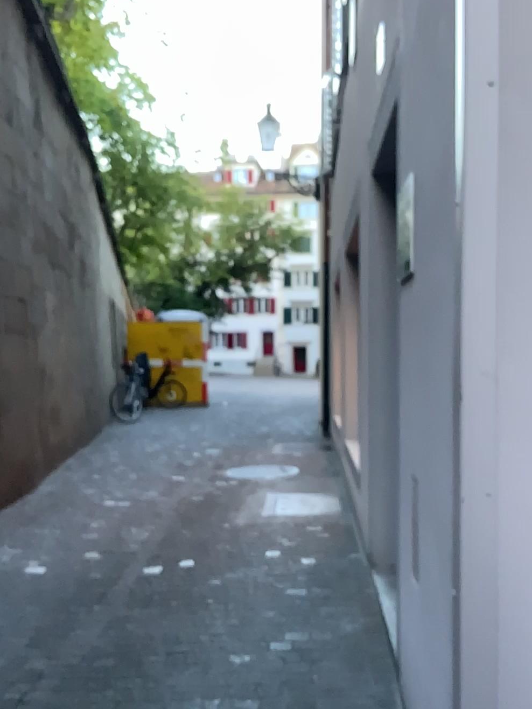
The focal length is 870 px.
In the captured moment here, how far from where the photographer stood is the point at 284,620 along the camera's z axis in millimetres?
3730

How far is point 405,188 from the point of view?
2429 millimetres

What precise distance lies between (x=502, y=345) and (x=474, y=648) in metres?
0.63

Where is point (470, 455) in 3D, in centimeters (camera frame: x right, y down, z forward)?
(42, 20, 176)

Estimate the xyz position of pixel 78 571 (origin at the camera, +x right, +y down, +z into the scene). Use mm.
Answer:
(-970, 1129, 4517)

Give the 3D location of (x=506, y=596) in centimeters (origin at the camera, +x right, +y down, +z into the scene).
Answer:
(49, 49, 176)

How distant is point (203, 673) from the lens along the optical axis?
10.6 feet

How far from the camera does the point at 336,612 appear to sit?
3813 mm

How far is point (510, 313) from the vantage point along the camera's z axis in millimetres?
1767

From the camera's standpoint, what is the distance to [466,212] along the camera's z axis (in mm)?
1761

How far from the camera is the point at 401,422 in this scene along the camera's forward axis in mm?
2572

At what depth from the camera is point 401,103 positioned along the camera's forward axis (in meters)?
2.39

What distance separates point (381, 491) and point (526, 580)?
219 cm

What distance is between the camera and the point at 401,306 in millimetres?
2581
